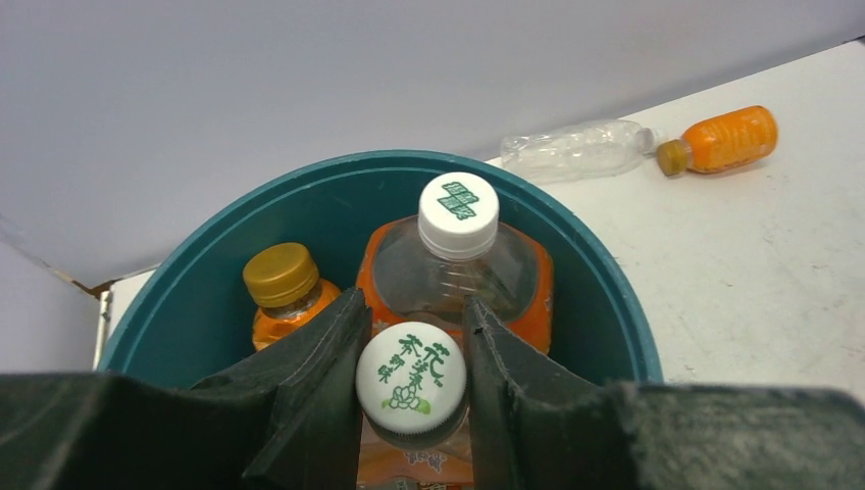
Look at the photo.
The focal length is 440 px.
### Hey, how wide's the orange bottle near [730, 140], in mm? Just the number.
61

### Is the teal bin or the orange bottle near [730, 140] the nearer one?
teal bin

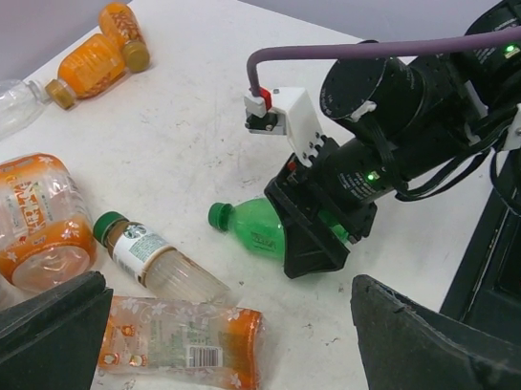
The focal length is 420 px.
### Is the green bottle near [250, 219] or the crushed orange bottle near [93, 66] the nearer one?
green bottle

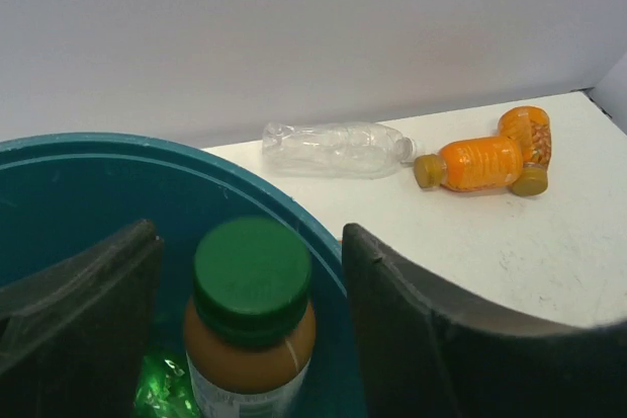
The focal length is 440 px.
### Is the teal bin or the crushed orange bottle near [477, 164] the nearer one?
teal bin

